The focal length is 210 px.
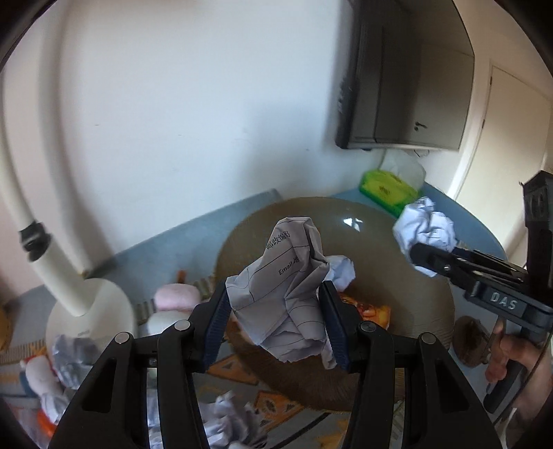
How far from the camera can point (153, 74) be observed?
0.147 m

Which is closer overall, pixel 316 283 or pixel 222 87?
pixel 316 283

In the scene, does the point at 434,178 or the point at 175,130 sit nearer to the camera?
the point at 175,130

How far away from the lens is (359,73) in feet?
0.557

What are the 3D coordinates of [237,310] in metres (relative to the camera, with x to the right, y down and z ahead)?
(-0.018, 0.040, 0.100)

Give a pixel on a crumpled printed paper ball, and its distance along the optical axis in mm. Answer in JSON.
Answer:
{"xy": [287, 294], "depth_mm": 103}

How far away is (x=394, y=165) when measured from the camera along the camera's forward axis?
0.431 metres

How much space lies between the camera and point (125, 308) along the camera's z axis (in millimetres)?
191

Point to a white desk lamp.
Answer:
(66, 276)

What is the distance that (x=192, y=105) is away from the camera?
7.66 inches

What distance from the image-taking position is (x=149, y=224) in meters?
0.249

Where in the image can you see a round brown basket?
(397, 276)

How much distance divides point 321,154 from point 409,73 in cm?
22.2

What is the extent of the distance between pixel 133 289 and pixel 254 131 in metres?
0.263

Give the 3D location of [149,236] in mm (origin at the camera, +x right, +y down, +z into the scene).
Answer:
(-173, 10, 259)

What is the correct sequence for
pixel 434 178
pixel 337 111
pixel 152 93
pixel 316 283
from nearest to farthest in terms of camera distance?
pixel 316 283, pixel 152 93, pixel 337 111, pixel 434 178

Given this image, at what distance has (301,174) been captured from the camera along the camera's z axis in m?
0.353

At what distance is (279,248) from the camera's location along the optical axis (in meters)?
0.106

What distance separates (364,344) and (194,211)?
268 millimetres

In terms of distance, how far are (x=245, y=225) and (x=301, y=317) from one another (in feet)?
0.509
